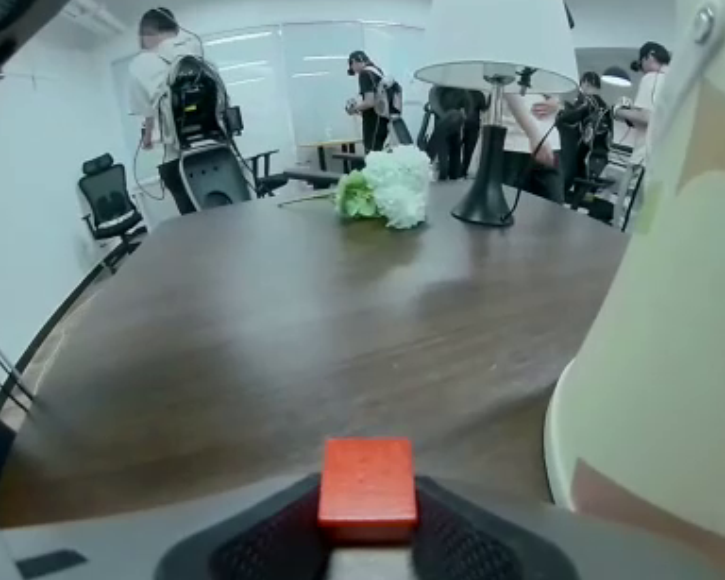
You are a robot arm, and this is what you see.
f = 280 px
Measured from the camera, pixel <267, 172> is 3.333 metres away.
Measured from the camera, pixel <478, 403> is 0.138 metres away.
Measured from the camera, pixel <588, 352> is 0.101 metres away.
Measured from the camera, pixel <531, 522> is 0.050 metres away.
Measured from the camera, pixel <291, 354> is 0.180 metres away.
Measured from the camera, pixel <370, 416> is 0.135 metres away.
